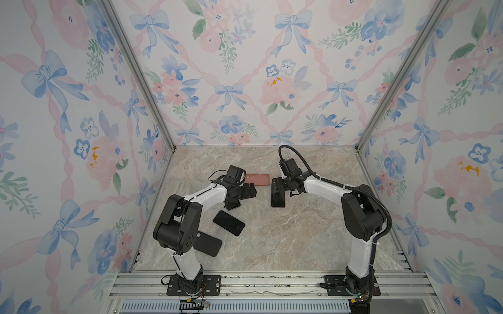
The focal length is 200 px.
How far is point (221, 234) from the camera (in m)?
0.888
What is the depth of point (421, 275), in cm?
79.8
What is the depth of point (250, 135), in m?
1.207
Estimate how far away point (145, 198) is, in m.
0.982
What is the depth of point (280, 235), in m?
0.886
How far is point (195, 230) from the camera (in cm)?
48.6
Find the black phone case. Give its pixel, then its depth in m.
(210, 245), 0.861 m
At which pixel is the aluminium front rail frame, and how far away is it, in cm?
(283, 289), 75.9 cm
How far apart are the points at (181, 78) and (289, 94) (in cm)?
53.7
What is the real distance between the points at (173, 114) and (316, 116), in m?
0.797
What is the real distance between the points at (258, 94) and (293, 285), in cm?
88.8
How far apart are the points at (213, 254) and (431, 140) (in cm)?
99.1
